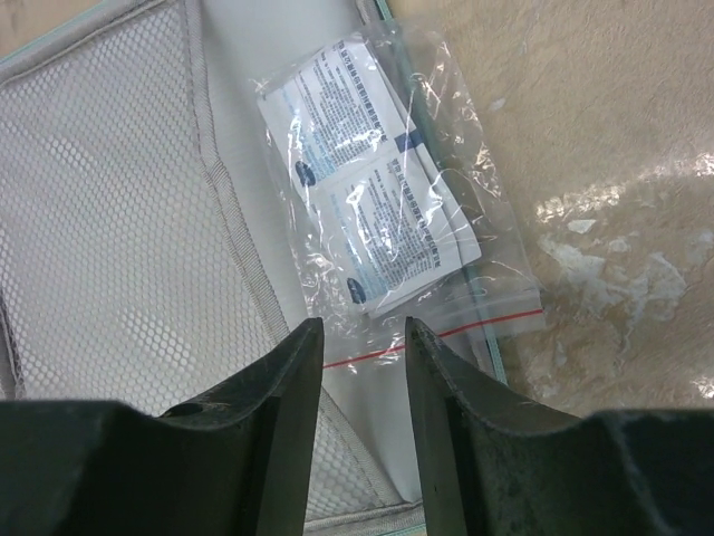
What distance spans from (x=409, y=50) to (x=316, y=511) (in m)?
0.188

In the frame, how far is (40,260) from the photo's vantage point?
7.87 inches

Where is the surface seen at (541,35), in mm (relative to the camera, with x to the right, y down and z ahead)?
(60, -81, 147)

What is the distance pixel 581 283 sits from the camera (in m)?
0.149

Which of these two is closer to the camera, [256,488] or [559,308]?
[256,488]

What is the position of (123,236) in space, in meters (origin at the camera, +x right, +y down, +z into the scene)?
(-0.104, -0.017, 0.188)

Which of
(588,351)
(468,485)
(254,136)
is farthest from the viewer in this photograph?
(254,136)

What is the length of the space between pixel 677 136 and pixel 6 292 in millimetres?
280

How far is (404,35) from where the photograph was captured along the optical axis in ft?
0.569

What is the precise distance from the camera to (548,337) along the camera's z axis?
0.157m

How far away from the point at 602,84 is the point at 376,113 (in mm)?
74

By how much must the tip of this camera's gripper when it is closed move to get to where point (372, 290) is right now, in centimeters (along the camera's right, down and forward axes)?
(0.4, -1.2, 1.3)

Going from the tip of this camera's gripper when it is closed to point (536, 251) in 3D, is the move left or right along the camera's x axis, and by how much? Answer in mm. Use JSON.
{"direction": "right", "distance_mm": 62}

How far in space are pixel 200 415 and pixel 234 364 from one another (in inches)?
4.63

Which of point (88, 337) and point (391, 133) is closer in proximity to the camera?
point (391, 133)

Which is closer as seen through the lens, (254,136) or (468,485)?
(468,485)

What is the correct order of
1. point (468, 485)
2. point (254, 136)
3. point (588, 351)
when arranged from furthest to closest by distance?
point (254, 136) > point (588, 351) > point (468, 485)

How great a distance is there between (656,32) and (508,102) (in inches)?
1.81

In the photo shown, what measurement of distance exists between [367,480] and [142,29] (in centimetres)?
21.2

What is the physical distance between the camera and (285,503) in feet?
0.278

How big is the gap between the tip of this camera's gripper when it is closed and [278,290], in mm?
43

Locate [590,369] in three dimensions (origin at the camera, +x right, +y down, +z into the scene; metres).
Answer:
(0.078, 0.033, 0.151)

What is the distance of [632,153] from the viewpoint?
137 mm

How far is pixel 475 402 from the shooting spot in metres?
0.078

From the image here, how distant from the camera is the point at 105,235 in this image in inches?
7.48

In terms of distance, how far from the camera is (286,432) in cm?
8.5

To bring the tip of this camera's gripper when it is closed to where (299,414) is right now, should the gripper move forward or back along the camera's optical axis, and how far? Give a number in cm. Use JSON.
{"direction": "back", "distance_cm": 4.9}
